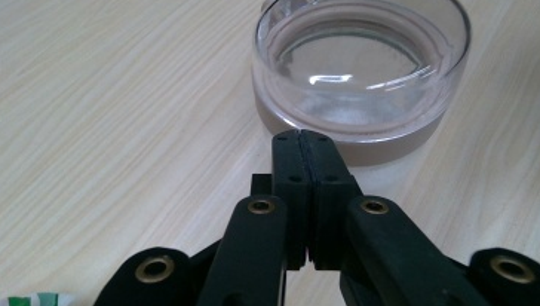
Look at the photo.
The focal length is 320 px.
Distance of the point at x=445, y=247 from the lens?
17.5 cm
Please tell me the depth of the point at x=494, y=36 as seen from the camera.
25.7 cm
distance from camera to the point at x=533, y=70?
23.4 cm
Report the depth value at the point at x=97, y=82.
27.3 cm
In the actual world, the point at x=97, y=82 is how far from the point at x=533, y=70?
34.3 cm
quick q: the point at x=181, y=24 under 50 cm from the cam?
yes
